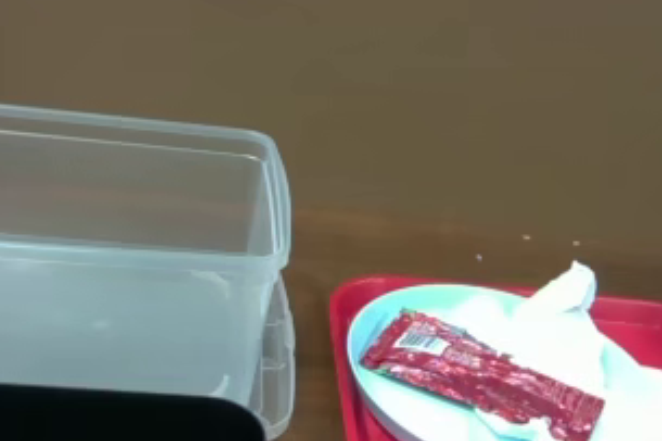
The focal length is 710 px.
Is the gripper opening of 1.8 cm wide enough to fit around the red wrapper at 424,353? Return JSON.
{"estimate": false}
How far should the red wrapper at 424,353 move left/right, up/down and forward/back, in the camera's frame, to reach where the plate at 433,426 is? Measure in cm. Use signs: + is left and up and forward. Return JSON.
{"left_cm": -0.1, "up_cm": -3.7, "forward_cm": -3.0}
